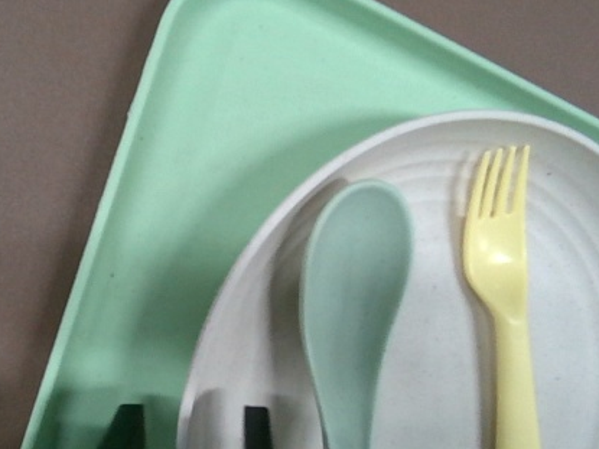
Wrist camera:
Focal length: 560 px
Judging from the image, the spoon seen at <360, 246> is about 8 cm long.
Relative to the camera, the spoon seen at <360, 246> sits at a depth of 17 cm.
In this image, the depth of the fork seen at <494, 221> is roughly 19 cm.
